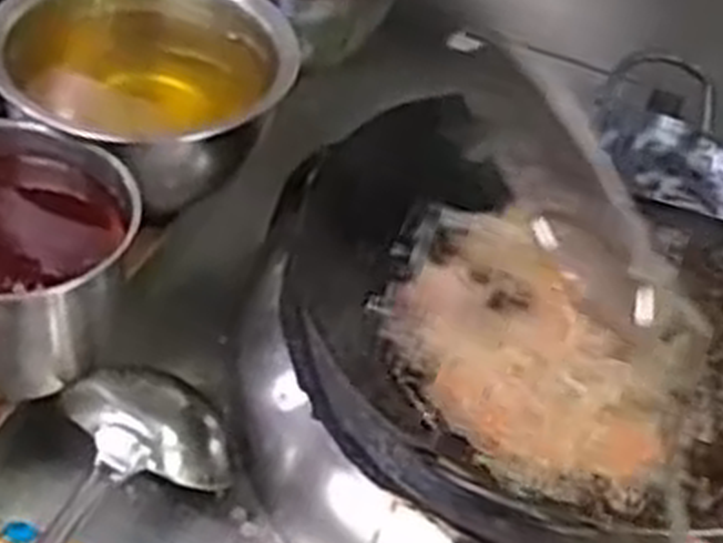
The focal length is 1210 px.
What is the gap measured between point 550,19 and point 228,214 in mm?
549

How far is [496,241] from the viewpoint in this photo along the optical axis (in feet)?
3.23

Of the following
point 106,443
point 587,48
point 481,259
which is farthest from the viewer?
point 587,48

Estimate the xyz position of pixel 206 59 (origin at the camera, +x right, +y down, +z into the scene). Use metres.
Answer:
(-0.145, -0.199, 1.121)

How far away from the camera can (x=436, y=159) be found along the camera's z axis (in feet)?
3.31

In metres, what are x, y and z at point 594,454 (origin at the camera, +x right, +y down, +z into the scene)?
(0.160, 0.125, 0.846)

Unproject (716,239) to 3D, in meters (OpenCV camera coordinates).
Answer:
(0.291, -0.027, 1.009)

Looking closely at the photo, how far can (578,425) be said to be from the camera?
86.2 cm

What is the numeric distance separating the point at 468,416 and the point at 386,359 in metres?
0.07

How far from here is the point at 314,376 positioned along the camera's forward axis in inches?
36.52

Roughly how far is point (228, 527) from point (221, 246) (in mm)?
316

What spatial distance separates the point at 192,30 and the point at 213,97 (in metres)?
0.07

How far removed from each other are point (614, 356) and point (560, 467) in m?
0.12

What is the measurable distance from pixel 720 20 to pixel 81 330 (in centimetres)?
98.3

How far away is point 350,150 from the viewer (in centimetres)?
99.8

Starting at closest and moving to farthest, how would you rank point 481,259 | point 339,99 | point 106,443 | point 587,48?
point 106,443, point 481,259, point 339,99, point 587,48

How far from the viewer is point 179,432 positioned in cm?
90.6

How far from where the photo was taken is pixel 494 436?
85.2 centimetres

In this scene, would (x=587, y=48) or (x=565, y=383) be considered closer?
(x=565, y=383)

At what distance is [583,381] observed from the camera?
891mm

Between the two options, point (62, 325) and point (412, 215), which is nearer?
point (62, 325)

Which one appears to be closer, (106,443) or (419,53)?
(106,443)

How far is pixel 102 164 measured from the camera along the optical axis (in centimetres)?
93.3
